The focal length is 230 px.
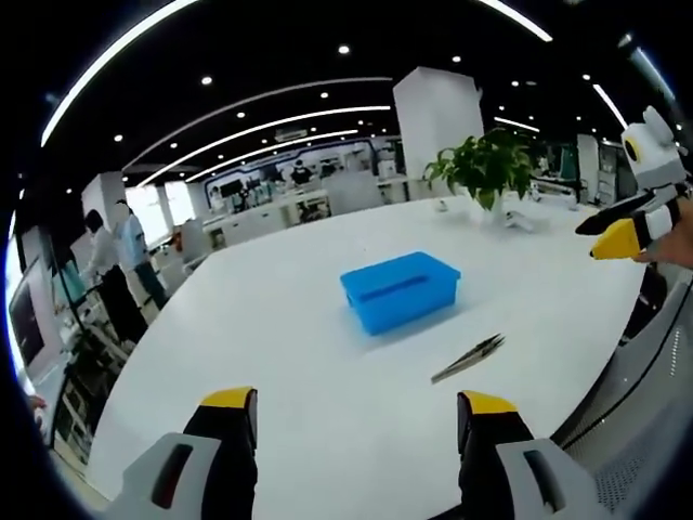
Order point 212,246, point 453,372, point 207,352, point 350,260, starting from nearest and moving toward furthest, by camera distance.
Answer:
1. point 453,372
2. point 207,352
3. point 350,260
4. point 212,246

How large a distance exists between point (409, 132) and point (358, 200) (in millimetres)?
2308

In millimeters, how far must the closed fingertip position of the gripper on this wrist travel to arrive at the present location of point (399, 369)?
158

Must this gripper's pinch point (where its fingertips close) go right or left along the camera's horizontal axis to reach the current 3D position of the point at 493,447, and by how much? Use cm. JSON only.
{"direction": "right", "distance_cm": 4.2}

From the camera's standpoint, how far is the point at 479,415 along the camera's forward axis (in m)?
0.074

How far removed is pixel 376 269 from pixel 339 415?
25.7 centimetres

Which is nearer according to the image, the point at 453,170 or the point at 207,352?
the point at 207,352

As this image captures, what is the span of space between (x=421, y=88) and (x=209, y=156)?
5.151 meters

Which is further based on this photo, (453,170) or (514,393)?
(453,170)

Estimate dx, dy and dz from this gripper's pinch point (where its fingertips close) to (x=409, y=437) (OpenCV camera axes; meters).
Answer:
(0.045, 0.093, 0.064)

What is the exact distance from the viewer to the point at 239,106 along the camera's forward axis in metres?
2.644

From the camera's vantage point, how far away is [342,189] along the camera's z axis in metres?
1.688

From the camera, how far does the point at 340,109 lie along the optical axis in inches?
151.24

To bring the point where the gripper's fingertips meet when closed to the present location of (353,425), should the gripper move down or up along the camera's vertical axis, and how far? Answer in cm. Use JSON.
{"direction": "down", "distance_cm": 9.1}

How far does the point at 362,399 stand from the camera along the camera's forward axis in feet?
0.758

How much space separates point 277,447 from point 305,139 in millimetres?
6013

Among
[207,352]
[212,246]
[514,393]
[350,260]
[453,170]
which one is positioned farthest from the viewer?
[212,246]

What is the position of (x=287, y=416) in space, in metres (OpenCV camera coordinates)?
(-0.082, 0.155, 0.219)

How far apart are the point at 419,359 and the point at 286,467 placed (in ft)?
0.660

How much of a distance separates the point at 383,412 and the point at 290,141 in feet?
19.857

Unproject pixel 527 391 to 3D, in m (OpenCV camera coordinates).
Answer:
(0.188, 0.124, 0.181)

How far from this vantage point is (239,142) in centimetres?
428.2

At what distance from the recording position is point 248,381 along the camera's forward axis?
269 millimetres

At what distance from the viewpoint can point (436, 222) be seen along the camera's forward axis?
76.0 cm

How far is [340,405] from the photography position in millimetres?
226

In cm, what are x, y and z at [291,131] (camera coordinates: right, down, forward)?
(-163.7, -360.8, 452.0)
